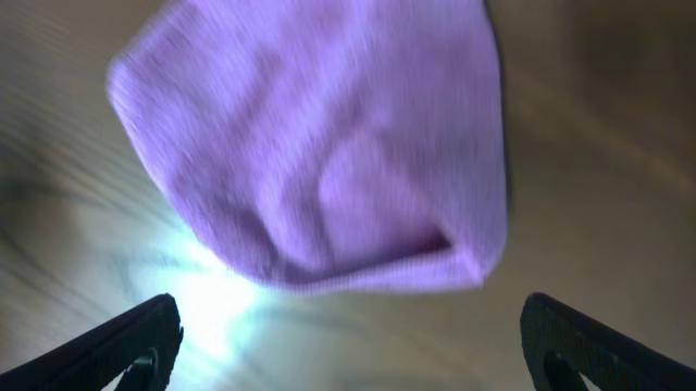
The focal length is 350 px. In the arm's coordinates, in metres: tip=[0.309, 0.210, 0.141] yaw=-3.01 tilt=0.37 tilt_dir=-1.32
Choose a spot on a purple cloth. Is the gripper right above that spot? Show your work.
Purple cloth: at (308, 108)
Going straight down, the gripper lands at: (355, 231)
Error right in the picture ~ -0.033 m
Error up in the picture ~ 0.084 m
Picture right, in the arm's axes = (cos(yaw), sin(yaw)) = (cos(-3.01), sin(-3.01)) = (-0.991, -0.131)
Picture up, in the arm's axes = (-sin(yaw), cos(yaw)) = (0.131, -0.991)
Move = error right * picture right + error up * picture up = -0.033 * (-0.991, -0.131) + 0.084 * (0.131, -0.991) = (0.044, -0.079) m
Target = tip + move = (0.309, 0.210) + (0.044, -0.079) = (0.353, 0.131) m
Distance to move = sqrt(0.044**2 + (-0.079)**2) = 0.090 m
Lined up (within 0.02 m)? 0.090 >= 0.02, so no
